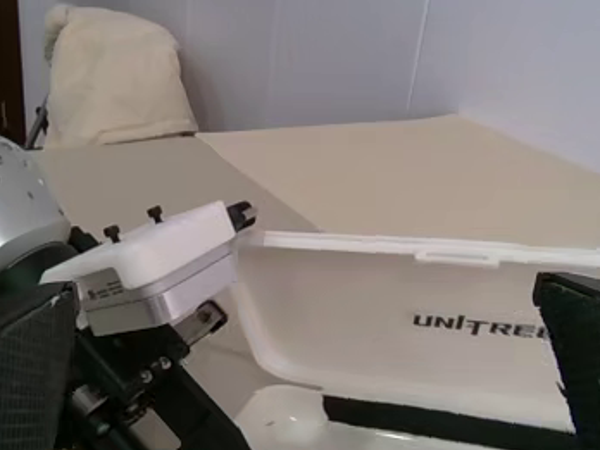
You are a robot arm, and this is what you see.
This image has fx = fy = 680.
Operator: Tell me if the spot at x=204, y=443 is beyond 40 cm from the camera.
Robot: no
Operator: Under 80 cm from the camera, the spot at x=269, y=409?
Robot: yes
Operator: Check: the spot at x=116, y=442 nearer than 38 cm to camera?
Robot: yes
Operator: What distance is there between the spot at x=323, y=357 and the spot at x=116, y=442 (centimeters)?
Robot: 11.2 cm
